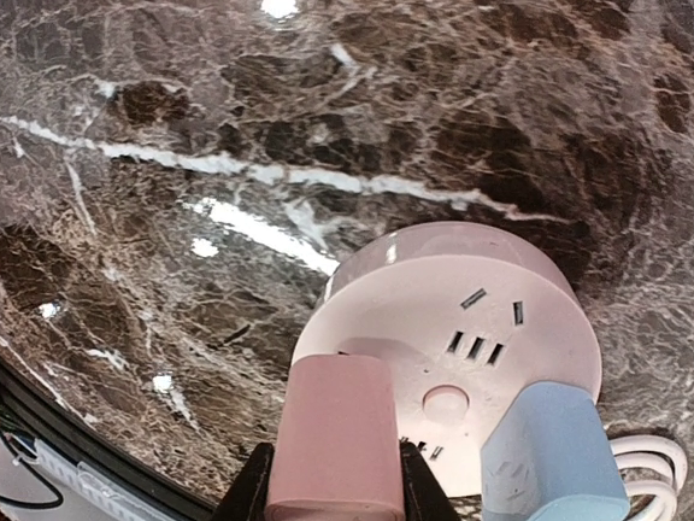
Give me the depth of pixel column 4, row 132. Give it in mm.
152
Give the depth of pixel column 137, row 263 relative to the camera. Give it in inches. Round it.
6
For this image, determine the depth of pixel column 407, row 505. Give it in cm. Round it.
7
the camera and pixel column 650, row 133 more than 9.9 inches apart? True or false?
false
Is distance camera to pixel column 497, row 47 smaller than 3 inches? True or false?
false
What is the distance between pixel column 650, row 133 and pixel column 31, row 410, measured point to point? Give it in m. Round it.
0.40
